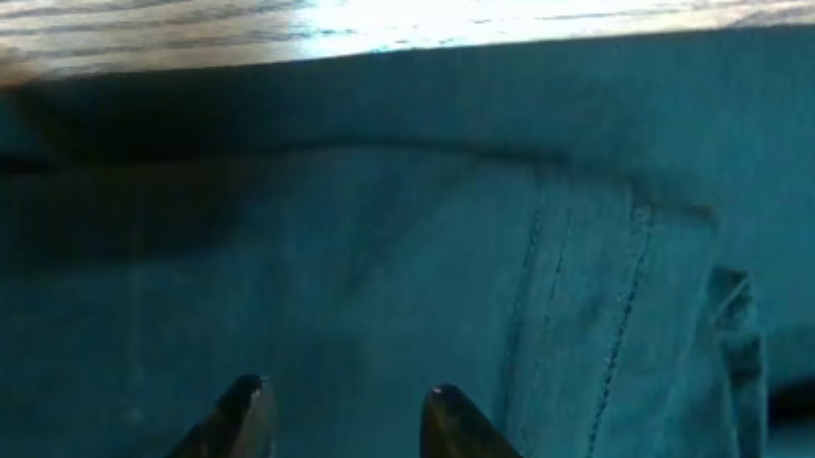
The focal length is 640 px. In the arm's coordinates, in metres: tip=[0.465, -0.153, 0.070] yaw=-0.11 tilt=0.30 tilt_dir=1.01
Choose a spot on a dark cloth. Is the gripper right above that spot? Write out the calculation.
Dark cloth: at (375, 228)
Going straight down, the gripper lands at: (313, 269)
Gap right in the image ≈ 0.015 m
Gap up in the image ≈ 0.010 m
Image right, in the arm's axes = (cos(yaw), sin(yaw)) = (cos(-0.11), sin(-0.11)) = (0.994, -0.110)
Image up, in the arm's axes = (-sin(yaw), cos(yaw)) = (0.110, 0.994)
Move = gap right * image right + gap up * image up = 0.015 * (0.994, -0.110) + 0.010 * (0.110, 0.994) = (0.016, 0.008) m
Goal = tip + move = (0.465, -0.153) + (0.016, 0.008) = (0.481, -0.145) m
Distance to move = sqrt(0.016^2 + 0.008^2) = 0.018 m
Lined up (within 0.02 m)? 0.018 < 0.02, so yes
